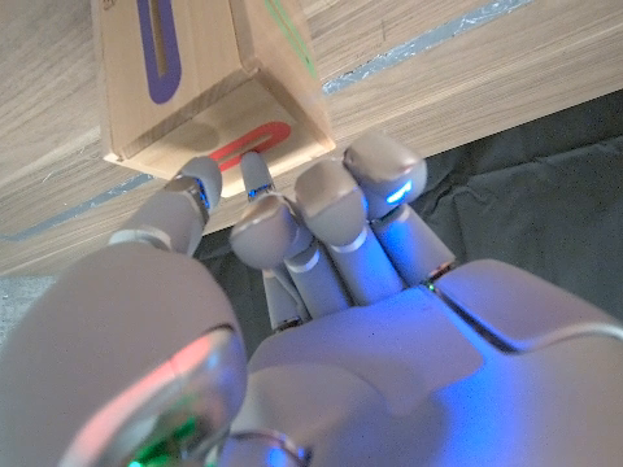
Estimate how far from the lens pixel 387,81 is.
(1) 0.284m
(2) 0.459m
1
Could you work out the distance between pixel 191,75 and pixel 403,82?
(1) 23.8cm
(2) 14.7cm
1
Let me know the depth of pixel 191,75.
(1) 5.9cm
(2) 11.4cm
2
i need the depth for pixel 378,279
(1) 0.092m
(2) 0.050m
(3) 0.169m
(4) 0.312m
1
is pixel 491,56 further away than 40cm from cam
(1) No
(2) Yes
1
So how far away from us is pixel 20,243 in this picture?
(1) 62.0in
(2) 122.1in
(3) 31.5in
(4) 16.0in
4
